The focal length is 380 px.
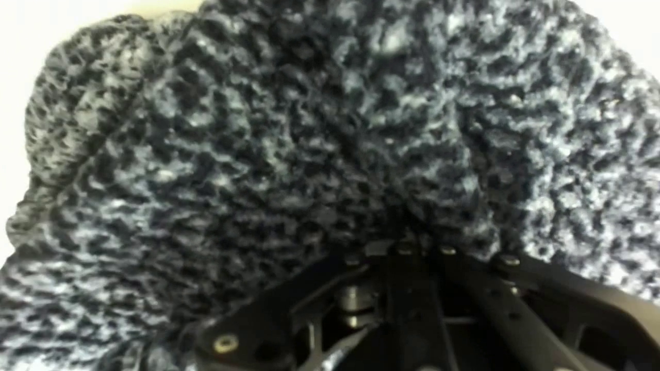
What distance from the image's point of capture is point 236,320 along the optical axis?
94 mm

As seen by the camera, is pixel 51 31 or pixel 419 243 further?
pixel 51 31

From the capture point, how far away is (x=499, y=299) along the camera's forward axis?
0.095 metres

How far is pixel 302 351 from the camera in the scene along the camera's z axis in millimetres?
101

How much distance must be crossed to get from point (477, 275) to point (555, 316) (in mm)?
26

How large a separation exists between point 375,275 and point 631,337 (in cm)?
6.7

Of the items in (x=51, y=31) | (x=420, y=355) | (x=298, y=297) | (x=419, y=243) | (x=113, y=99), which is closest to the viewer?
(x=420, y=355)

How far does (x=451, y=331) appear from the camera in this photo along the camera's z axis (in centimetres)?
9.3

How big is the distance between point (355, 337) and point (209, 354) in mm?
52

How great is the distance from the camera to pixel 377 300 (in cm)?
12.5

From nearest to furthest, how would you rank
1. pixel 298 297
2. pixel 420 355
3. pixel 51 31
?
pixel 420 355, pixel 298 297, pixel 51 31

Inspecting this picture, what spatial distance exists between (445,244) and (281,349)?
67 millimetres

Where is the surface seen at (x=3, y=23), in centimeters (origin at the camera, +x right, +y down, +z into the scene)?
(-16.2, -8.1, 18.7)

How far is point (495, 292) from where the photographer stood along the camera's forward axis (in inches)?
3.84

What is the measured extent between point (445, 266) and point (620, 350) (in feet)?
0.152

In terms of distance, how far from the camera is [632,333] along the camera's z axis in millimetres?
93

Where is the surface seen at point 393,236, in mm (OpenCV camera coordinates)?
(23, 19, 143)

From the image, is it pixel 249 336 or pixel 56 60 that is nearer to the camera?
pixel 249 336

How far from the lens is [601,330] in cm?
9.9

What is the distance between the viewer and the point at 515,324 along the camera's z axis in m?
0.086

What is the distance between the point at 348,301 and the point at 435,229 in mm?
38

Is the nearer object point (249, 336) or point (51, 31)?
point (249, 336)

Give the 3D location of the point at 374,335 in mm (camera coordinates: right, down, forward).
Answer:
(10, 36, 92)
